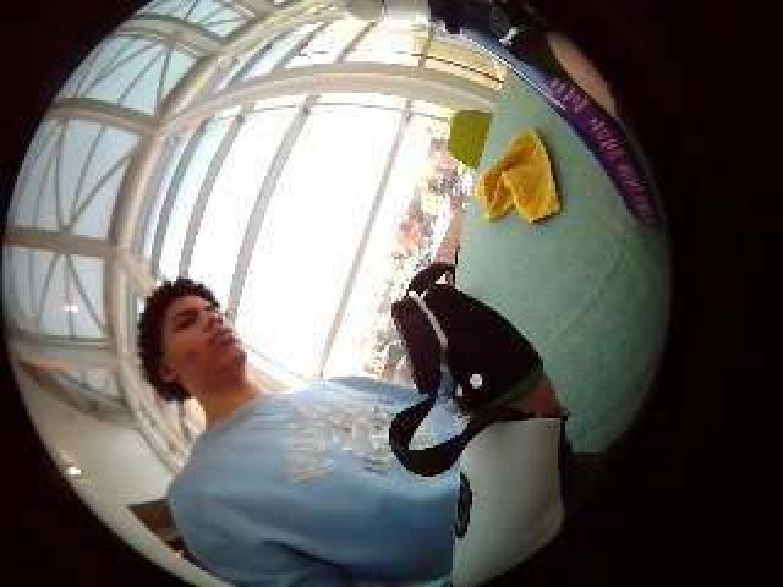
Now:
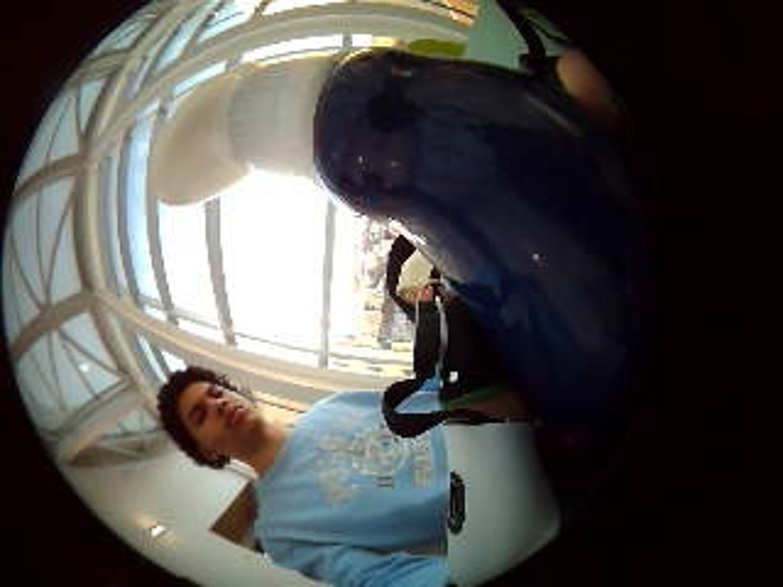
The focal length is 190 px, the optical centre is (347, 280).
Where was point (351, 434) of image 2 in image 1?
[339, 407]
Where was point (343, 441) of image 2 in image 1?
[328, 412]
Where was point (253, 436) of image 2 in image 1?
[231, 370]
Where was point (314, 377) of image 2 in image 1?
hidden
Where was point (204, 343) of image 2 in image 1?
hidden
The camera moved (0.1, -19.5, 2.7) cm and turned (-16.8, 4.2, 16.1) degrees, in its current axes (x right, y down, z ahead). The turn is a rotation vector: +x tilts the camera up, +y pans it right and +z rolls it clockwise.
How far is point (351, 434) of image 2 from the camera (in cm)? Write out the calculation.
Same point in image 1: (339, 407)
Lens distortion: too large to triangulate
Depth by eye ~ 34.2 cm
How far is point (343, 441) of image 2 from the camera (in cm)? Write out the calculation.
Same point in image 1: (328, 412)
Lens distortion: too large to triangulate
Depth by eye ~ 32.6 cm
